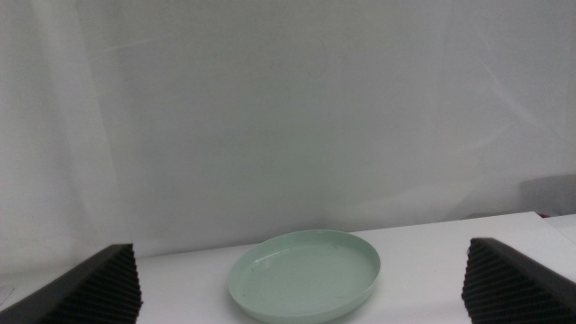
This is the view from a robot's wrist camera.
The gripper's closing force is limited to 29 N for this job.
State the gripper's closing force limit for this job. The closing force limit is 29 N.
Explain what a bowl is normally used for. It is normally used to hold or serve food.
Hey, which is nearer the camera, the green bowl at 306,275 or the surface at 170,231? the green bowl at 306,275
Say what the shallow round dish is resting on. A white surface.
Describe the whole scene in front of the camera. A shallow, pale green dish sits on a plain white surface in front of a light grey, slightly translucent-looking backdrop. Two dark gripper fingers reach in from the lower left and lower right corners. The rest of the surface looks mostly empty.
